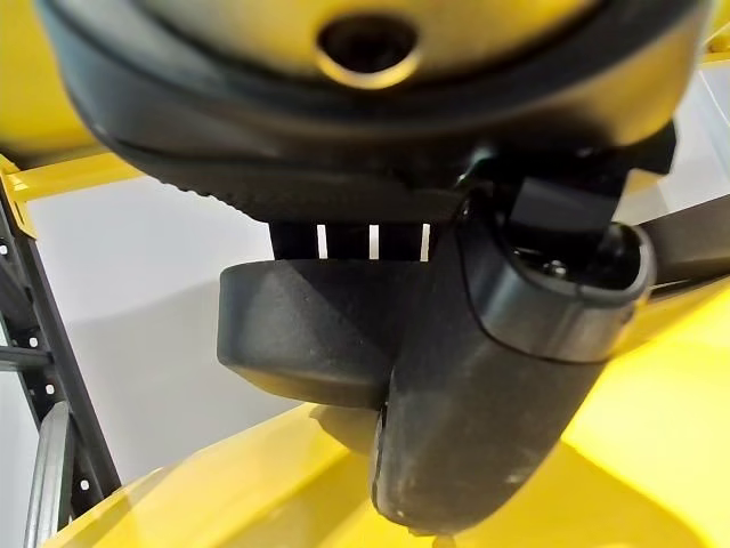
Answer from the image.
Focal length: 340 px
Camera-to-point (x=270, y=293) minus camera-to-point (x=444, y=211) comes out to 22 millimeters.
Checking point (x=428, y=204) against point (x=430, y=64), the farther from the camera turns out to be point (x=428, y=204).
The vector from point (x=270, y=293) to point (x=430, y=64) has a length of 67 millimeters.
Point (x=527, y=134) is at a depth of 54 millimeters.
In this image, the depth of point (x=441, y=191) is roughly 64 millimeters.
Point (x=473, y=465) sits 79 millimeters from the camera.
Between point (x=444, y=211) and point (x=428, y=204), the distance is 5 millimeters.
